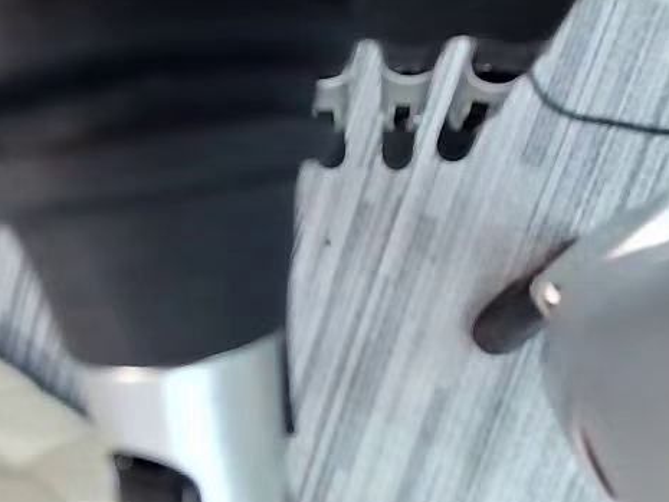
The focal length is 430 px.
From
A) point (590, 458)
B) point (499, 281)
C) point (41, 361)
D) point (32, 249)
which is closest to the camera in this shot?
point (32, 249)

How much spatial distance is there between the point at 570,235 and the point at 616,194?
6.6cm

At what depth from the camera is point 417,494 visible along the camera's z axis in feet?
1.887

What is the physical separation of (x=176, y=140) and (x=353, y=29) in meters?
0.033

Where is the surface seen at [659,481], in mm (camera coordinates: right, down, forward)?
(92, 66, 121)

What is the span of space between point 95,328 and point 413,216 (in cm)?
56.4

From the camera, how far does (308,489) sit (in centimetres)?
64.4

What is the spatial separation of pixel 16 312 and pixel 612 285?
1191 mm

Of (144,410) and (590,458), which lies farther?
(590,458)

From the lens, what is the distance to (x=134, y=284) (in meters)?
0.060

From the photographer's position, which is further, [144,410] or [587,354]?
[587,354]

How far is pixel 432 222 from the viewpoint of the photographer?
0.593m

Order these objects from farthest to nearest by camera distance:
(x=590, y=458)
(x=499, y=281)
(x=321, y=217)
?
(x=321, y=217), (x=499, y=281), (x=590, y=458)

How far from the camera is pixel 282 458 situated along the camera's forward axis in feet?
0.258

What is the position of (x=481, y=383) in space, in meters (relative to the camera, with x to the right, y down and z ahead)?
(0.188, 0.170, 0.552)

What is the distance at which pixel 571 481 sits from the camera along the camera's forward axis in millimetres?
502

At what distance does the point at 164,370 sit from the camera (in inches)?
2.55

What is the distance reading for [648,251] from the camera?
0.602ft

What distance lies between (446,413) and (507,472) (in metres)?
0.097

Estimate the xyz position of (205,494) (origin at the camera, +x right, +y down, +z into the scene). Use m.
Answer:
(-0.022, 0.040, 0.071)

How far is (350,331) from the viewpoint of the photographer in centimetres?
63.3

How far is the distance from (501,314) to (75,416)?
2.274ft

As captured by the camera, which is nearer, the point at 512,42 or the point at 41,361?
the point at 512,42
